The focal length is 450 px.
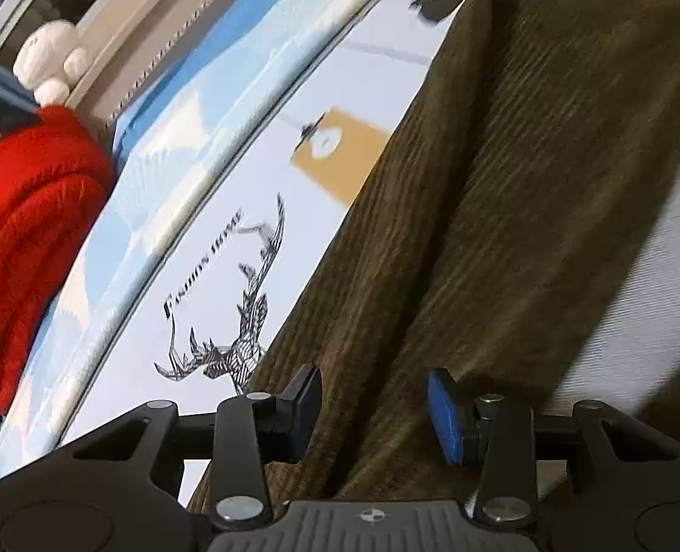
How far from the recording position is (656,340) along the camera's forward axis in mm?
147

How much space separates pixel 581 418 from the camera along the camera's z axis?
0.081 metres

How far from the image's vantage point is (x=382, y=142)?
0.306 m

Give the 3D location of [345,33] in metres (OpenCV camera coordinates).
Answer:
(0.001, -0.250, 0.419)

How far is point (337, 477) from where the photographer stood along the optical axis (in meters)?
0.184

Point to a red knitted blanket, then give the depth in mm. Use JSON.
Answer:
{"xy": [10, 253], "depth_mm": 608}

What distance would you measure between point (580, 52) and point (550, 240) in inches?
5.04

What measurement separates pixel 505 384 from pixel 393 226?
0.319 ft

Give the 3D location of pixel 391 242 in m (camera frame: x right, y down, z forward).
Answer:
(0.026, -0.017, 0.224)

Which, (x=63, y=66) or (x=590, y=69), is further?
(x=63, y=66)

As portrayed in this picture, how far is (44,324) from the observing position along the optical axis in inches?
27.35

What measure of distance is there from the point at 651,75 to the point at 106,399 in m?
0.551

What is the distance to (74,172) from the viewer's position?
2.097 feet

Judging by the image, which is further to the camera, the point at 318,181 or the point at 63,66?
the point at 63,66

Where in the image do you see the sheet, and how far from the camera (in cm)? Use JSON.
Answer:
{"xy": [198, 289], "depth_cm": 38.8}

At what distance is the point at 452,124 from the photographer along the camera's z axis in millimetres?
234

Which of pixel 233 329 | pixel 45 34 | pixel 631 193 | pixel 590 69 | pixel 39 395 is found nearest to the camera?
pixel 631 193

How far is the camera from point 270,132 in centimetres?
42.3

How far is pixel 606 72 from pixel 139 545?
0.894 feet
